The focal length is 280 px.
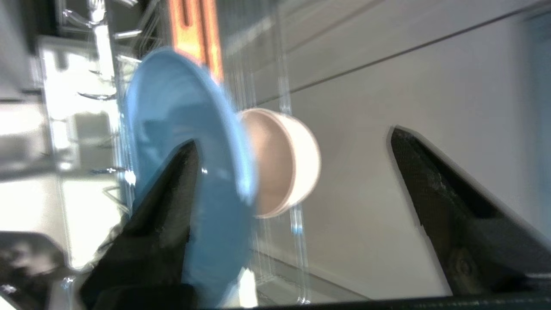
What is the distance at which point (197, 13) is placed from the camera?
28.3cm

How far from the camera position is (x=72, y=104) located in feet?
1.73

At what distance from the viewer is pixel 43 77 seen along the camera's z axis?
1.666ft

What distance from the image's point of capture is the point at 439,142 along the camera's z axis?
293 mm

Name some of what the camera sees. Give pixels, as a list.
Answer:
- pale blue plate (172, 111)
- cream bowl (284, 168)

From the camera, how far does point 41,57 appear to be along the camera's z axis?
51.0 centimetres

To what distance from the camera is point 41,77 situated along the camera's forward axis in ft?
1.67
